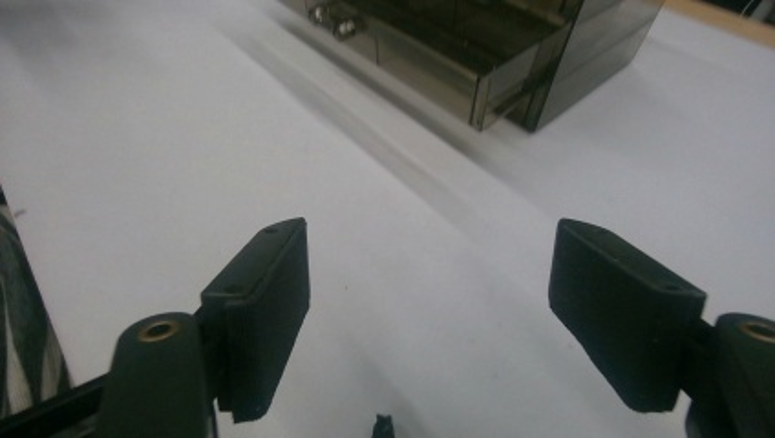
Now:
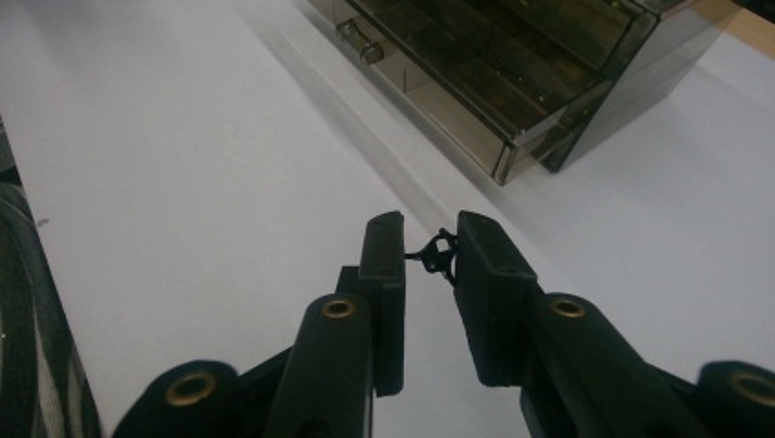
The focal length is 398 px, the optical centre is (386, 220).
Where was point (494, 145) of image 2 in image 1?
[468, 87]
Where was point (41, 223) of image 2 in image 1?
[17, 214]
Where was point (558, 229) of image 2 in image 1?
[543, 180]
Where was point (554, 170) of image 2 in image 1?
[531, 130]
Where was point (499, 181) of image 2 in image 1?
[477, 126]
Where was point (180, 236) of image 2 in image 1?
[162, 216]
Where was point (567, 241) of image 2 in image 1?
[553, 190]
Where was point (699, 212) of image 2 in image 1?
[677, 156]
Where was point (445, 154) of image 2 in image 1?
[424, 126]
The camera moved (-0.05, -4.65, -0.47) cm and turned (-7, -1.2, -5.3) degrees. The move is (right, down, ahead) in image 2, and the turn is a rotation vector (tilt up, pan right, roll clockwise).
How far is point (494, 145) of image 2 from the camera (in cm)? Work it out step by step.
Same point in image 1: (468, 87)
Lens distortion: small
Without the rotation = (468, 87) rotated by (7, 1.2, 5.3) degrees = (496, 39)
Parallax in y = 39 - 145 = -106 px
Pixels from centre = 39 - 220 = -181 px
Depth = (focal length * move down - pixels from centre * move ahead) / parallax = (398 * (-4.65) - (-181) * (-0.47)) / (-106) = (-1850.7 - 85.07) / (-106) = -1935.77 / (-106) = 18.3 cm
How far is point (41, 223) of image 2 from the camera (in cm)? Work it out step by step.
Same point in image 1: (17, 214)
Lens distortion: small
Without the rotation = (17, 214) rotated by (7, 1.2, 5.3) degrees = (31, 132)
Parallax in y = 132 - 223 = -91 px
Pixels from centre = 132 - 220 = -88 px
Depth = (focal length * move down - pixels from centre * move ahead) / parallax = (398 * (-4.65) - (-88) * (-0.47)) / (-91) = (-1850.7 - 41.36) / (-91) = -1892.06 / (-91) = 20.8 cm
